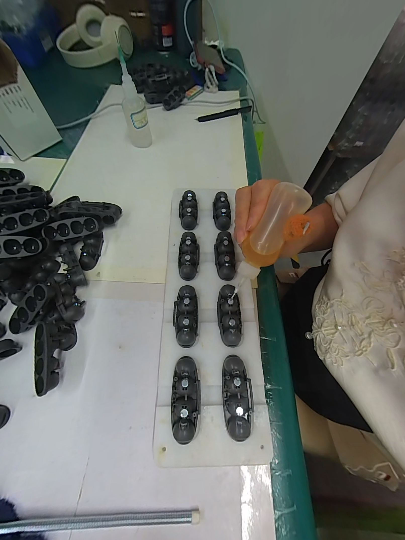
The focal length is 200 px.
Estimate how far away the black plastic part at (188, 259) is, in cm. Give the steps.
Edge pixels: (188, 231), (188, 280)
True size ≈ 6.0 cm
Size in pixels = 280 − 231 = 49 px
Depth = focal length × true size ÷ size in pixels = 200 × 6.0 ÷ 49 = 24.5 cm
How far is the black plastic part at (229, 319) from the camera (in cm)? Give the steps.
Edge pixels: (226, 284), (232, 347)
True size ≈ 6.6 cm
Size in pixels = √((232 − 226)² + (347 − 284)²) = 63 px
Depth = focal length × true size ÷ size in pixels = 200 × 6.6 ÷ 63 = 21.0 cm
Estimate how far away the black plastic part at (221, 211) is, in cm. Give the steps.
Edge pixels: (220, 191), (223, 231)
True size ≈ 5.5 cm
Size in pixels = √((223 − 220)² + (231 − 191)²) = 40 px
Depth = focal length × true size ÷ size in pixels = 200 × 5.5 ÷ 40 = 27.5 cm
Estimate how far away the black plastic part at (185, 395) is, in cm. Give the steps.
Edge pixels: (185, 356), (185, 444)
True size ≈ 7.7 cm
Size in pixels = 444 − 356 = 88 px
Depth = focal length × true size ÷ size in pixels = 200 × 7.7 ÷ 88 = 17.5 cm
